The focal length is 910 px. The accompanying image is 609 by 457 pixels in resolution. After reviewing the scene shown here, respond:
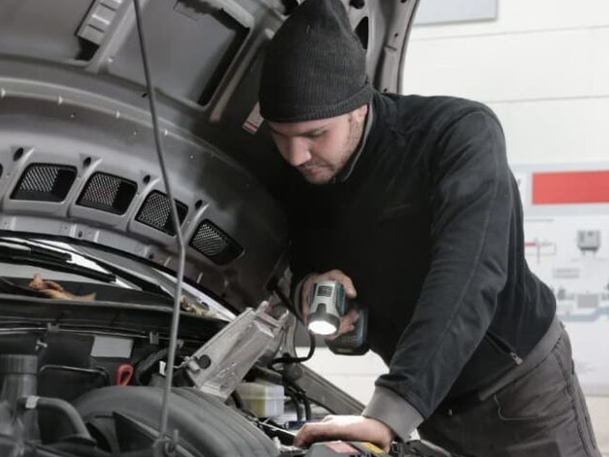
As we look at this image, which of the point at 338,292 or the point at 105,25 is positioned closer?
the point at 105,25

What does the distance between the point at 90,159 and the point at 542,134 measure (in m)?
2.46

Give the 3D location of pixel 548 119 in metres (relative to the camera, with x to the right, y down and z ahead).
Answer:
(0.98, -0.44, 3.71)

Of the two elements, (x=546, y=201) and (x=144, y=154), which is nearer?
(x=144, y=154)

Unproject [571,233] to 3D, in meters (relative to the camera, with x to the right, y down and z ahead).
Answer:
(1.06, 0.02, 3.66)

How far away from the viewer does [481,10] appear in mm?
3777

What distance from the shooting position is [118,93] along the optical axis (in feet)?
5.43

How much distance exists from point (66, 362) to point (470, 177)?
80 cm

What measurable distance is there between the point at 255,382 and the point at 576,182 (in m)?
2.08

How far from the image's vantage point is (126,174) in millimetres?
1744

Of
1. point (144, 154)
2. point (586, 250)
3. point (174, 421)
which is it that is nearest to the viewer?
point (174, 421)

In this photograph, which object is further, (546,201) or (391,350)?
(546,201)

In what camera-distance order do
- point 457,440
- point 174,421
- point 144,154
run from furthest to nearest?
point 457,440 > point 144,154 > point 174,421

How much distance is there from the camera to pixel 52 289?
5.51 ft

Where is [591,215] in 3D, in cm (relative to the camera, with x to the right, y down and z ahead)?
(113, -5, 366)

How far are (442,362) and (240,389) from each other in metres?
0.60

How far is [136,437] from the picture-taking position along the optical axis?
1.28 metres

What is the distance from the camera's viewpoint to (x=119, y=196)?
178 centimetres

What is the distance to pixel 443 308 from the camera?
5.02 feet

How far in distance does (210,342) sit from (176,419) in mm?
399

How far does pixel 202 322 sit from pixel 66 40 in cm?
62

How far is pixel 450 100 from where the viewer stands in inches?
76.3

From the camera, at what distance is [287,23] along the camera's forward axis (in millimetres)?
1730
